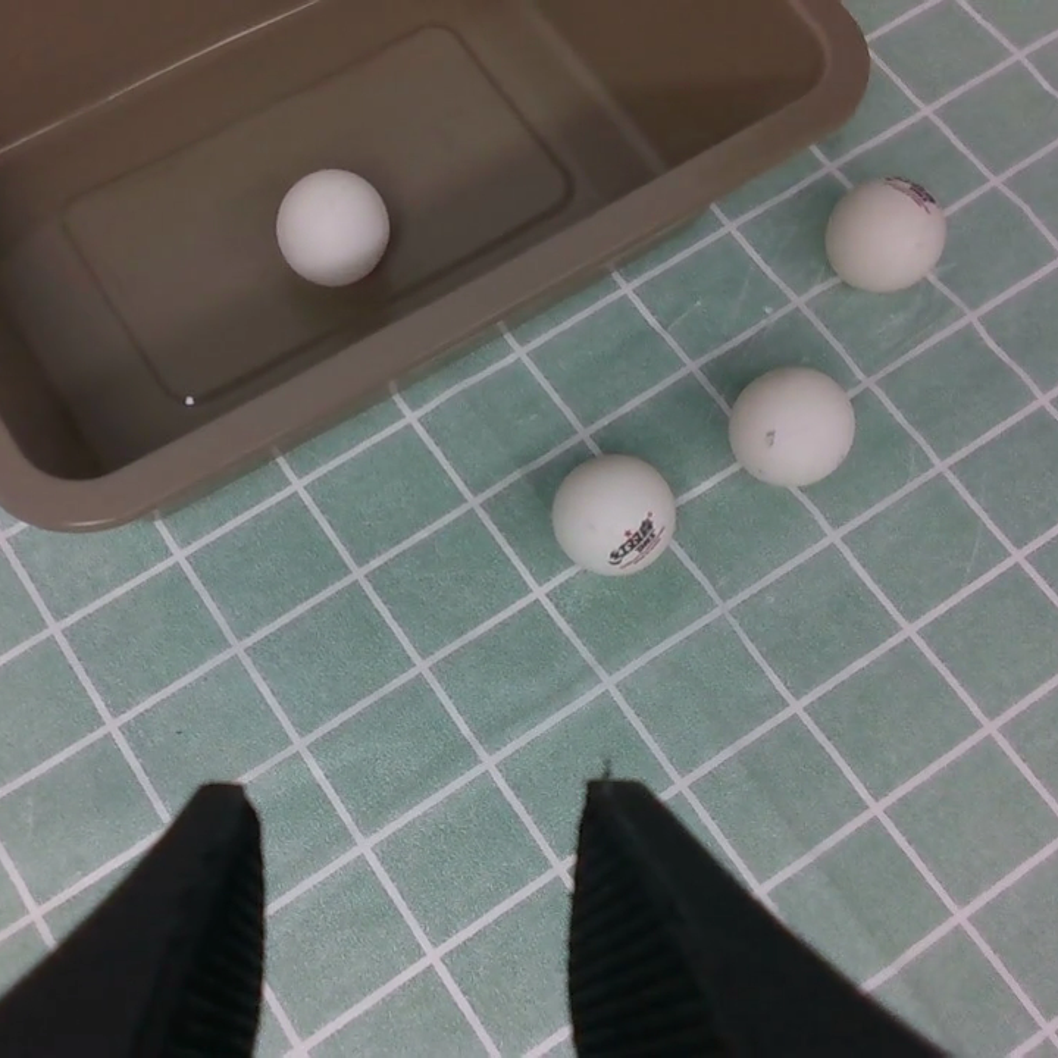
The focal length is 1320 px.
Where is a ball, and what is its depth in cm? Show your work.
Position in the image: (885, 240)
Edges: (886, 180), (886, 291)
Size in pixels = 291 - 180 = 111 px
True size: about 3.9 cm
Distance = focal length * true size / size in pixels = 1320 * 3.9 / 111 = 46.4 cm
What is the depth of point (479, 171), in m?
0.513
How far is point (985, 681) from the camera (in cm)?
43.9
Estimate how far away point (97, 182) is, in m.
0.511
